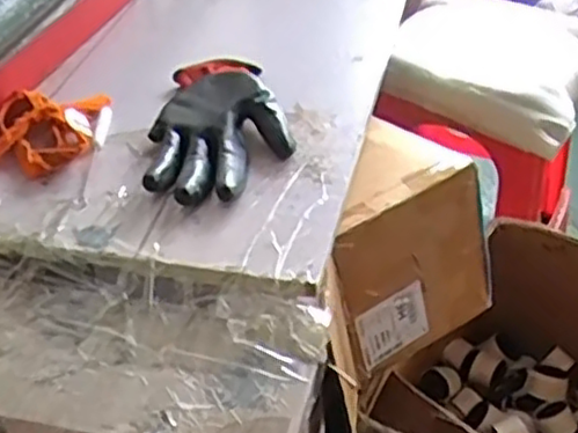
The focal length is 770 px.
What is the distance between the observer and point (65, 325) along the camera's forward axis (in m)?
0.55

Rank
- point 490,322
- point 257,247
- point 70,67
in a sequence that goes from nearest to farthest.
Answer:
point 257,247, point 70,67, point 490,322

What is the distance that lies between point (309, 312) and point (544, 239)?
2.259ft

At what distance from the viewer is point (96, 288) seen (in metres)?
0.57

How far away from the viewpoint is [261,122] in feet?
2.24

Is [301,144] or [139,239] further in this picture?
[301,144]

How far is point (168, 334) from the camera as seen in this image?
53.7 centimetres

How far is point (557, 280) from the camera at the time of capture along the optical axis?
115.5cm

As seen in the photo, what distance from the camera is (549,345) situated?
123.4 cm

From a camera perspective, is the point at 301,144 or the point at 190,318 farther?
the point at 301,144

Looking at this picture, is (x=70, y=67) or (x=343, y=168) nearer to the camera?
(x=343, y=168)

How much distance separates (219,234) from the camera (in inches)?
23.39

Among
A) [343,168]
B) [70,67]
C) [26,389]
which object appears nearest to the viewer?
[26,389]

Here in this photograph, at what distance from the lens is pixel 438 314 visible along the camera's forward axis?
0.91 m

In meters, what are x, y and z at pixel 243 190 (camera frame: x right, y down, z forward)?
(-0.037, -0.021, 0.627)

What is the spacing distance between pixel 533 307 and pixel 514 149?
0.25 metres

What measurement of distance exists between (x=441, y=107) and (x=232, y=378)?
2.690ft

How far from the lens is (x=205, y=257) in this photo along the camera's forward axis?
574 mm

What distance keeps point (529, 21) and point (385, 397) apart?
773mm

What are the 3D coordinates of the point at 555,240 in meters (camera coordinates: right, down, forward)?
(0.385, 0.034, 1.116)

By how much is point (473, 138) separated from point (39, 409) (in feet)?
2.97

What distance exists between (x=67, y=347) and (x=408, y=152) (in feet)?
1.61

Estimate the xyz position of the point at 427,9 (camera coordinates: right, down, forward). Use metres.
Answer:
(0.260, -0.387, 1.448)
